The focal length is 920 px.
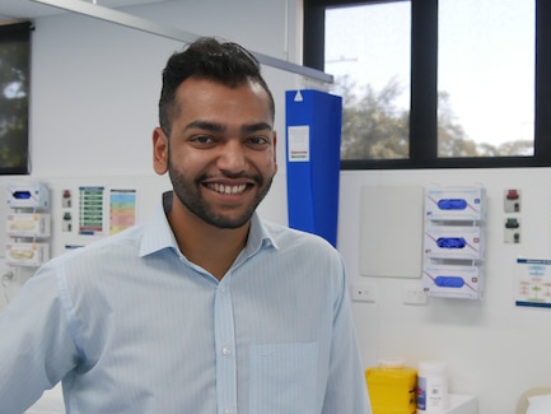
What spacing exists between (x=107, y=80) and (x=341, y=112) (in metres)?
1.64

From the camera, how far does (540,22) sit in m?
4.05

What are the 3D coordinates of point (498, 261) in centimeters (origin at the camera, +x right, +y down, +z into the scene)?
(97, 24, 395)

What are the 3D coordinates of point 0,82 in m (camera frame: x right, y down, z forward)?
(-1.67, -0.76, 5.69)

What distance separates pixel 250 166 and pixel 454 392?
295cm

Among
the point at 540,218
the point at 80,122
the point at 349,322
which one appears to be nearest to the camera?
the point at 349,322

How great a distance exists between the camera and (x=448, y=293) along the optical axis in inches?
156

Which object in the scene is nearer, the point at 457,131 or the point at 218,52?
the point at 218,52

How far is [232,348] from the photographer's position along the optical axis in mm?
1384

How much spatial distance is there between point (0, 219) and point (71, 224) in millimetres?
555

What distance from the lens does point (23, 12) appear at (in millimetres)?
5297

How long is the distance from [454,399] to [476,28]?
5.55ft

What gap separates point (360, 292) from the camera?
14.0 ft

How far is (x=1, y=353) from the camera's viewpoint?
1.33 m

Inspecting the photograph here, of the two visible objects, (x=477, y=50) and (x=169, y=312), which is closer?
(x=169, y=312)

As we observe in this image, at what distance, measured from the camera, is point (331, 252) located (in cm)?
159

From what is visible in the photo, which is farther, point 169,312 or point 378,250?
point 378,250

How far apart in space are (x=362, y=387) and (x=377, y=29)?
312cm

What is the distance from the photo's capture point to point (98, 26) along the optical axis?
522 cm

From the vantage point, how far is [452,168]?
4.16 meters

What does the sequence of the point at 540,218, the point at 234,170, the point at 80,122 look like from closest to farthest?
the point at 234,170, the point at 540,218, the point at 80,122

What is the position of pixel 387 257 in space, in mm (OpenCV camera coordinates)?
(513, 233, 4185)

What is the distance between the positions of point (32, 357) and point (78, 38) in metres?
4.20
